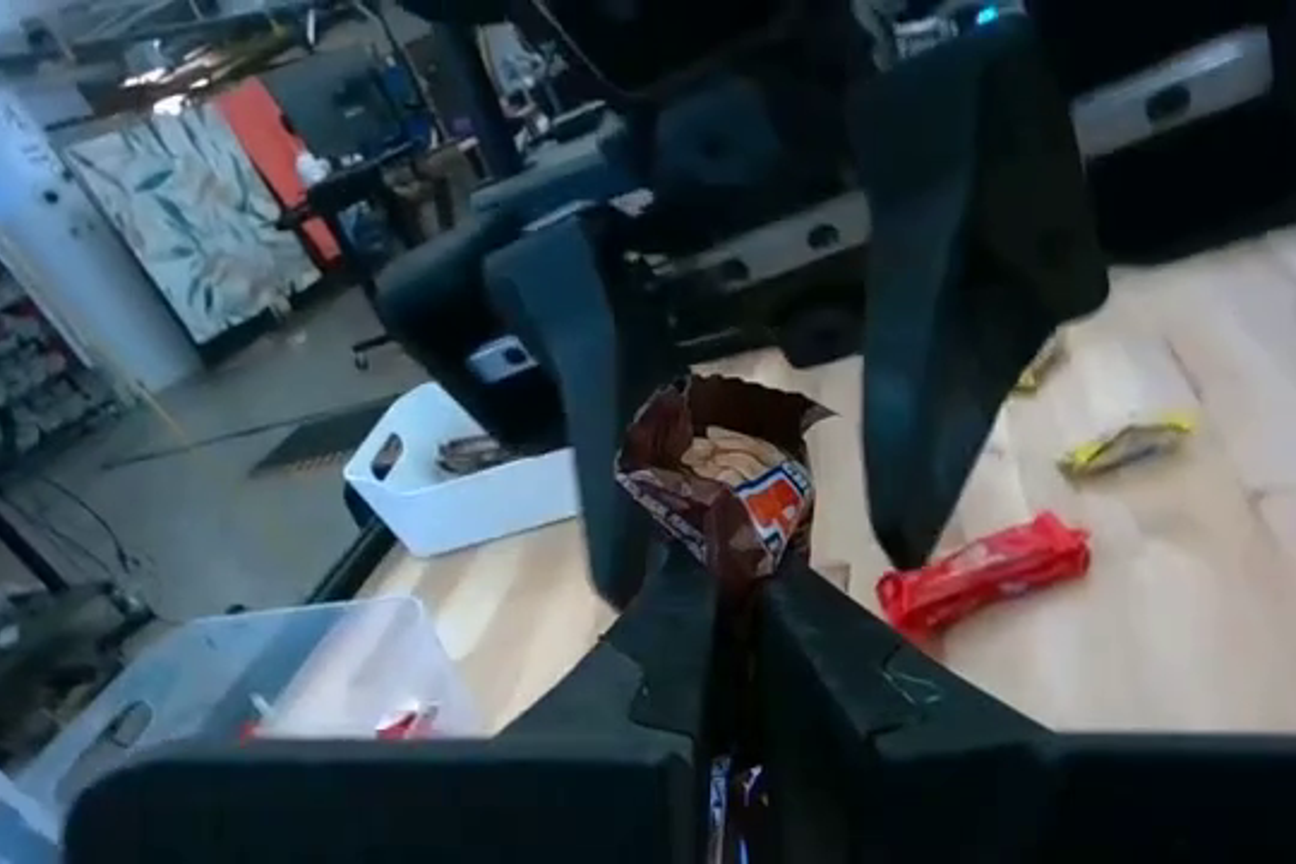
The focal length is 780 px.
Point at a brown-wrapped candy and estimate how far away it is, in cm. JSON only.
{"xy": [714, 452], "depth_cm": 10.7}
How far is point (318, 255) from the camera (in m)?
5.728
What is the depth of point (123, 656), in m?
2.613
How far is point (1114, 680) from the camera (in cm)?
29.1
